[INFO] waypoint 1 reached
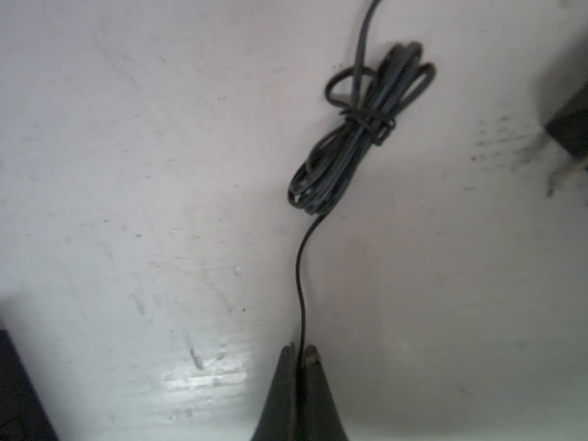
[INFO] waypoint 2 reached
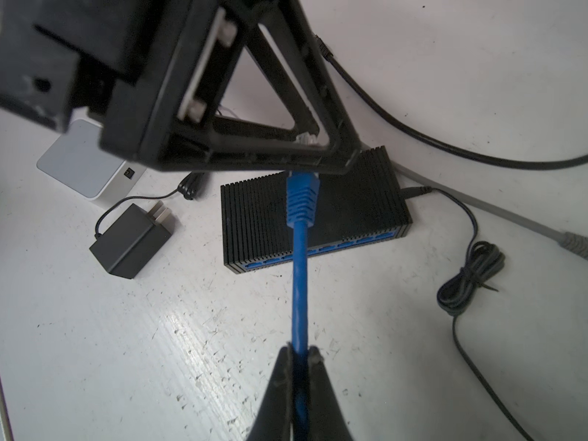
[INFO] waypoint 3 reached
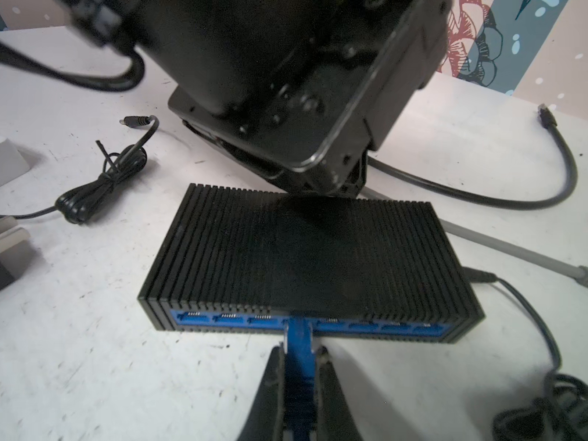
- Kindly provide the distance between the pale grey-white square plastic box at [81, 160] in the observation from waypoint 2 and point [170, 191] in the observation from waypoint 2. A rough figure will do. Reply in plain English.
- It comes to 4 in.
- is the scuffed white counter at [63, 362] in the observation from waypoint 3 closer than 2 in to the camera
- No
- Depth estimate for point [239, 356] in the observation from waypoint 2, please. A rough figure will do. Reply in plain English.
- 7 in or so.
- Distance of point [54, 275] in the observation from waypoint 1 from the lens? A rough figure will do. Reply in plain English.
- Approximately 4 in.
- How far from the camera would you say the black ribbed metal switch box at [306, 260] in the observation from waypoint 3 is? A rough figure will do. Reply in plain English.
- About 4 in.
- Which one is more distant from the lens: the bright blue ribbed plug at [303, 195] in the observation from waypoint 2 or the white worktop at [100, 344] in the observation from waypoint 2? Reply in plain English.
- The white worktop is more distant.
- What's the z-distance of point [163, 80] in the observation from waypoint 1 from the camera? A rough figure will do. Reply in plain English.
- It's roughly 4 in from the lens.
